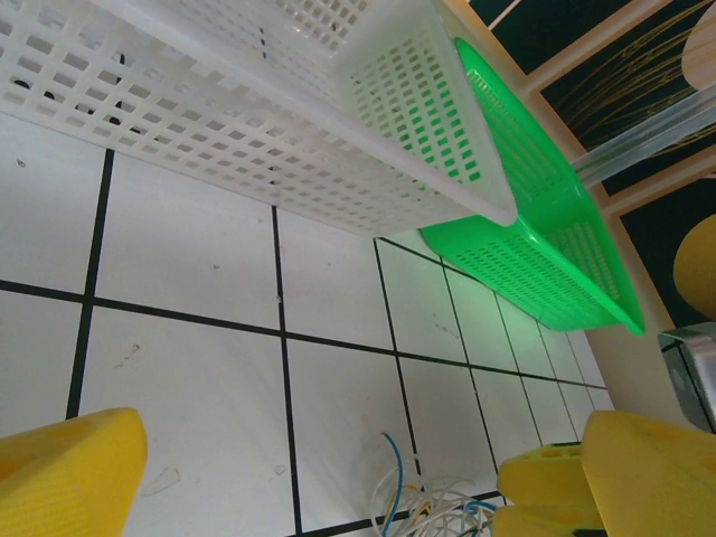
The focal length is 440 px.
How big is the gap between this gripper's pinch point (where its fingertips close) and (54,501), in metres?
0.055

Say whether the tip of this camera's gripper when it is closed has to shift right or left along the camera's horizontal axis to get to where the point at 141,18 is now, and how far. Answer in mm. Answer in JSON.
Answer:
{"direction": "left", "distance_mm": 61}

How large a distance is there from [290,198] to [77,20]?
14.6cm

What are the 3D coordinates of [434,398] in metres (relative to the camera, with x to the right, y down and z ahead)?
(0.058, 0.094, 0.326)

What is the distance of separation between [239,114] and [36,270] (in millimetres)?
101

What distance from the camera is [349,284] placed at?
31.1cm

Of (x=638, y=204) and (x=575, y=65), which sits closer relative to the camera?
(x=575, y=65)

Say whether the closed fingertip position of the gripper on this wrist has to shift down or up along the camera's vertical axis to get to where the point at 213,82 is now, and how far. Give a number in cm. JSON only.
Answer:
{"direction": "up", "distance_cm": 10.2}

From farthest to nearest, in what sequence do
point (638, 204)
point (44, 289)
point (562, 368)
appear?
point (638, 204) > point (562, 368) > point (44, 289)

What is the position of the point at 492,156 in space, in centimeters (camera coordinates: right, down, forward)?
(10.0, -8.4, 32.4)

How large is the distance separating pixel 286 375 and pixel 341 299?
0.076 metres

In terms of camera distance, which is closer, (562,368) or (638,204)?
(562,368)

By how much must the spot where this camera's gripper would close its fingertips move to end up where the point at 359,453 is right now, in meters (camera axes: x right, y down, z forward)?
(0.001, 0.070, 0.157)

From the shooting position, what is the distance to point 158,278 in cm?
20.7

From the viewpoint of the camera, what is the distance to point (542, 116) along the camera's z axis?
694mm

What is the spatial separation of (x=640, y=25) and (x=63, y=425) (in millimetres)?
735

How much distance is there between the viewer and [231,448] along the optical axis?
198 millimetres

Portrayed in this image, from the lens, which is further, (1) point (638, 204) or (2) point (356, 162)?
(1) point (638, 204)

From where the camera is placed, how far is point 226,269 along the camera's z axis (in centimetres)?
23.8

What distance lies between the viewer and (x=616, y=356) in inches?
27.80

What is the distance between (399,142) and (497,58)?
1.052 feet

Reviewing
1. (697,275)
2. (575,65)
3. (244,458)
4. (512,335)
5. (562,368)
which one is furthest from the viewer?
(697,275)

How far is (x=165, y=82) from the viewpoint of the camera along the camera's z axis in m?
0.161

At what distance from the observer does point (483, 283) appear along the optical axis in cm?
46.5

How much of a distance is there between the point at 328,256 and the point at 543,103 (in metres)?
0.532

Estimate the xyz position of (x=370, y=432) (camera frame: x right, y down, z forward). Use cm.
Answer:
(0.9, 9.7, 26.5)

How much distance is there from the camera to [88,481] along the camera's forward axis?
7.6cm
